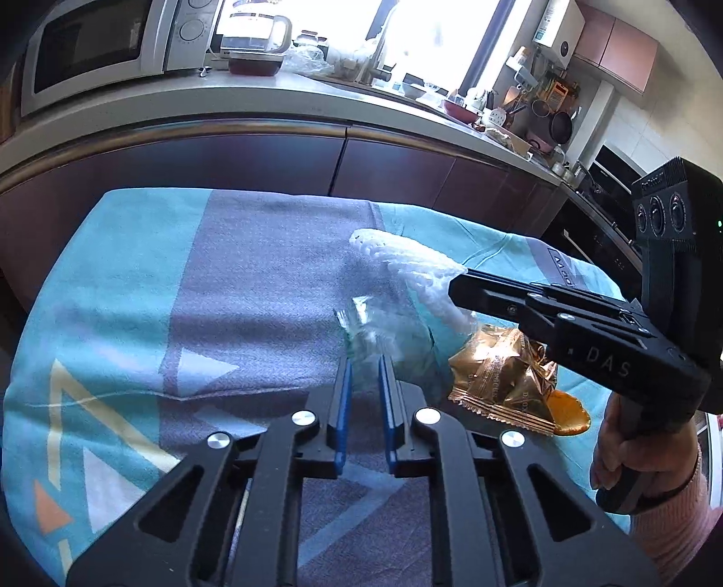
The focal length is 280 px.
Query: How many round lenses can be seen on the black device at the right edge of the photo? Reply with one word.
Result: Three
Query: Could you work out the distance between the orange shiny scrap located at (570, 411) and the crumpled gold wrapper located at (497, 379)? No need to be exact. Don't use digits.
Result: four inches
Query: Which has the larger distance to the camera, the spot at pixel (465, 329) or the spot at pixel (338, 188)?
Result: the spot at pixel (338, 188)
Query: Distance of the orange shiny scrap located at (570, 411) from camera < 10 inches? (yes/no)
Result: yes
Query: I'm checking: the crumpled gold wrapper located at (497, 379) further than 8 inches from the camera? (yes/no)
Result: no
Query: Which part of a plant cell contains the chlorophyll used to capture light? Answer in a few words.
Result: The chloroplasts
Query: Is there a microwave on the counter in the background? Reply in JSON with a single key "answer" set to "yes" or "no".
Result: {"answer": "yes"}
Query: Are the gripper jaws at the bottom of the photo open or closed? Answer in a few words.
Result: Slightly open
